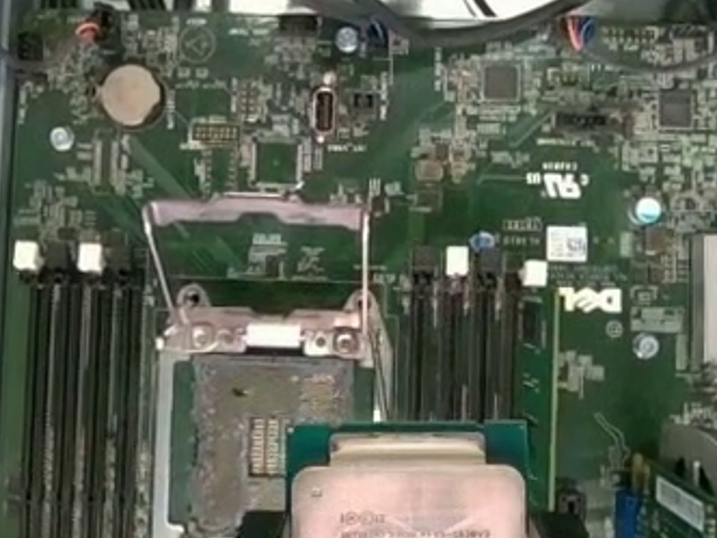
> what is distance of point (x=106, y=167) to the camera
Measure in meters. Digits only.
0.284
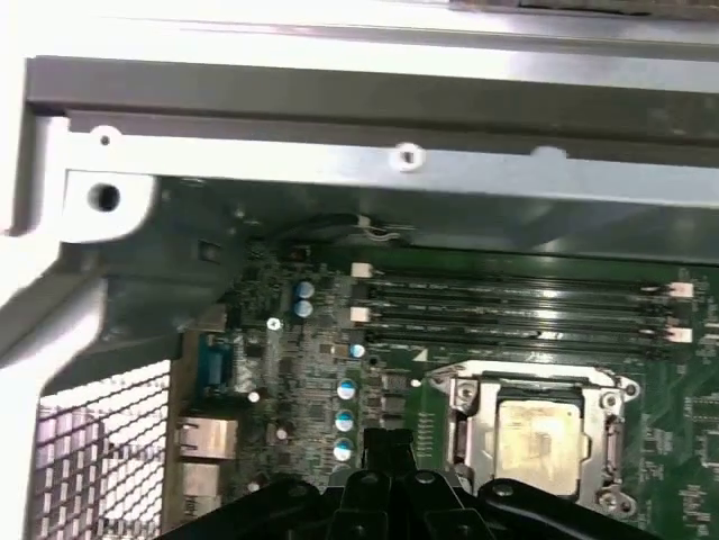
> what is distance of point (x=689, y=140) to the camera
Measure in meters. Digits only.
0.071
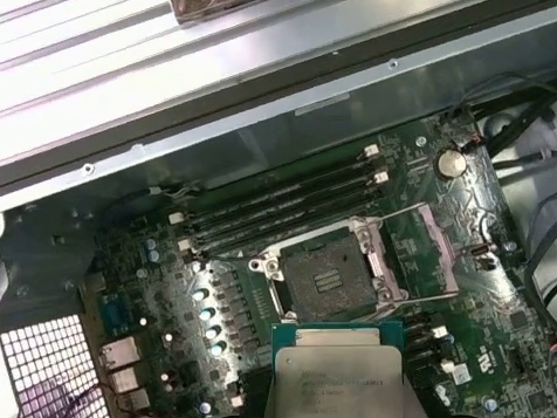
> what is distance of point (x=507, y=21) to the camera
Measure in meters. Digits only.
0.192
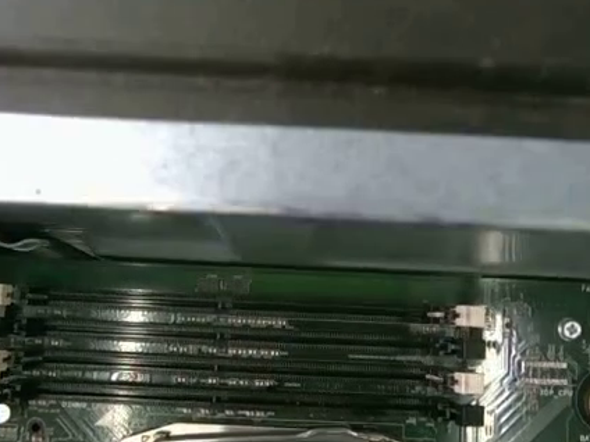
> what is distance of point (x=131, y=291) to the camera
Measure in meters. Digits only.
0.183
